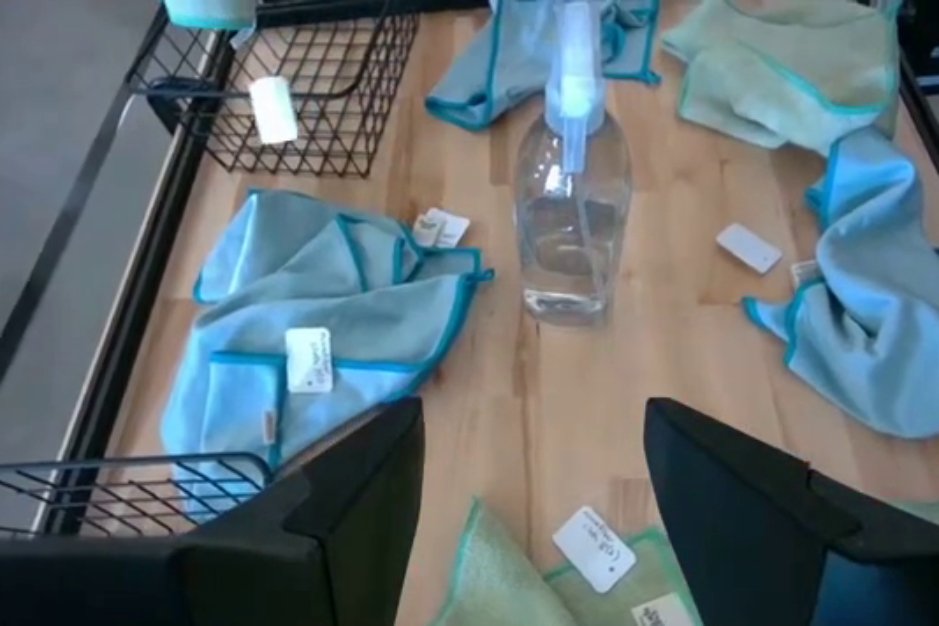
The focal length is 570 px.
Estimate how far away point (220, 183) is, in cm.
59.7
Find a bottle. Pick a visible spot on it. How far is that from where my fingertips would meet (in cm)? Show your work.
Where the fingertips would meet: pixel (537, 421), depth ≈ 11.0 cm
Bottle: pixel (572, 166), depth ≈ 29.3 cm
Ahead = object depth − fingertip depth = 29.3 − 11.0 = 18.3 cm
Right of the fingertips ≈ 3.5 cm
Down from the fingertips ≈ -9.9 cm
Distance = √(ahead² + right² + down²) = √(18.3² + 3.5² + (-9.9)²) = 21.1 cm
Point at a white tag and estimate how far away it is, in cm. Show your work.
Pixel: (588, 542)
Opposite edges: (568, 522), (619, 577)
Span in the image = √((619 − 568)² + (577 − 522)²) = 75 px
Real span ≈ 4.9 cm
Depth = focal length × real span ÷ span in the image = 570 × 4.9 ÷ 75 = 37.2 cm
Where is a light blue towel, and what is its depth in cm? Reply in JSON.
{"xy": [873, 326], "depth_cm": 40.7}
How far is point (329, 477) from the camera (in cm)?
7.2
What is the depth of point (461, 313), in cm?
47.7
